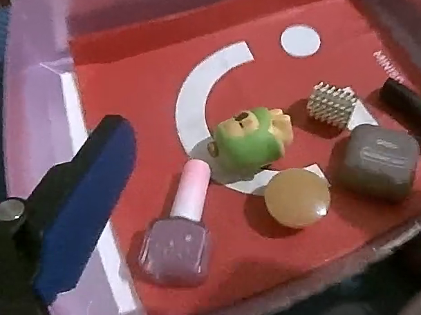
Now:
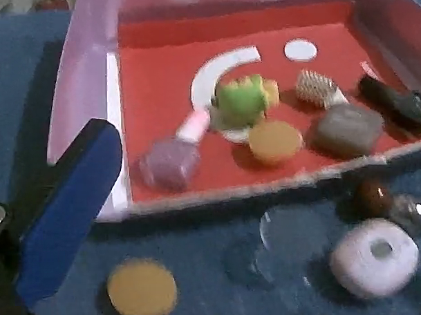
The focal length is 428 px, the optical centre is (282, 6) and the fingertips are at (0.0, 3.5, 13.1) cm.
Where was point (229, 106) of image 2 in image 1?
[233, 157]
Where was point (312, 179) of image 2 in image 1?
[361, 267]
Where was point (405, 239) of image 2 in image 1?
out of view
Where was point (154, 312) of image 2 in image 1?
out of view
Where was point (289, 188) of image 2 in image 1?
[334, 283]
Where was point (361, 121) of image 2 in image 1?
[397, 154]
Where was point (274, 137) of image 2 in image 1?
[294, 191]
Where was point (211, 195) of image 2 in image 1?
out of view
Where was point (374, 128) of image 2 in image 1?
[410, 158]
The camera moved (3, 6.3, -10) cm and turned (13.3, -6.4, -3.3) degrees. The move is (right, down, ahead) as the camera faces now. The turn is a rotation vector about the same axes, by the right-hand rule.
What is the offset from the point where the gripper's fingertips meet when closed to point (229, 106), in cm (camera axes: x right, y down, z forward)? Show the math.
In image 1: (233, 157)
Lens distortion: small
Without the rotation = (233, 157) rotated by (-13.3, 6.4, 3.3) degrees = (266, 277)
Disparity in y = 277 − 106 = 171 px
Pixels from centre = 277 − 6 = 271 px
Depth = (focal length × move down − pixels from centre × move ahead) ÷ disparity = (428 × 6.3 − 271 × (-10)) ÷ 171 = (2696.4 − (-2710)) ÷ 171 = 5406.4 ÷ 171 = 31.6 cm
Right of the camera ≈ -4.0 cm
Down from the camera ≈ 7.6 cm
Offset = (right, down, depth) − fingertips = (-4.0, 7.6, 31.6) − (0.0, 3.5, 13.1) = (-4.0, 4.1, 18.5) cm
Between the fingers? no
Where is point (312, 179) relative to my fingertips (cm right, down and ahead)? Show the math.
In image 1: (361, 267)
Lens distortion: too large to triangulate
Estimated depth ≈ 23.6 cm
Right of the camera ≈ 1.8 cm
Down from the camera ≈ 10.2 cm
Offset = (right, down, depth) − fingertips = (1.8, 10.2, 23.6) − (0.0, 3.5, 13.1) = (1.8, 6.7, 10.5) cm
Between the fingers? no
